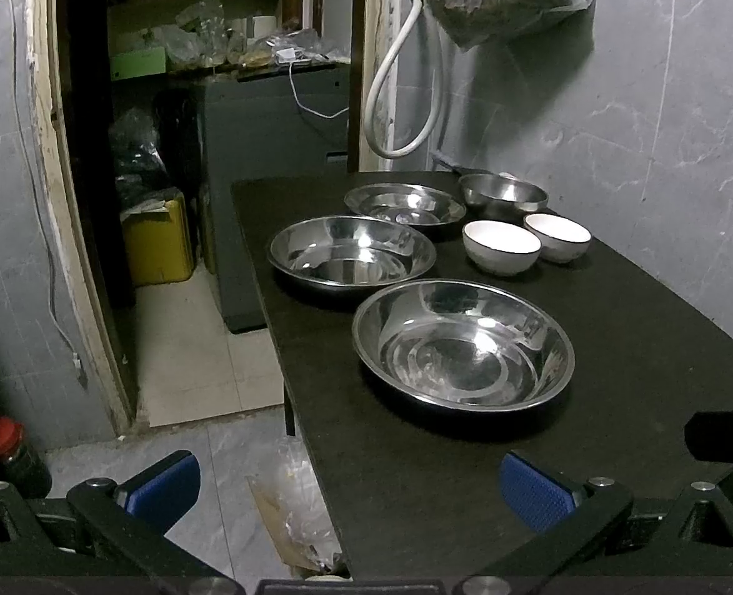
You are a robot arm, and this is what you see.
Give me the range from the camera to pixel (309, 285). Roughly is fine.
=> Depth: 0.40 m.
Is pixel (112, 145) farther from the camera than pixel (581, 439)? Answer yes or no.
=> yes
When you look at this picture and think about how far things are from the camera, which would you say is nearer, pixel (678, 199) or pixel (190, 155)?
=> I'd say pixel (678, 199).
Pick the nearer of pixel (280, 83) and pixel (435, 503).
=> Going with pixel (435, 503).
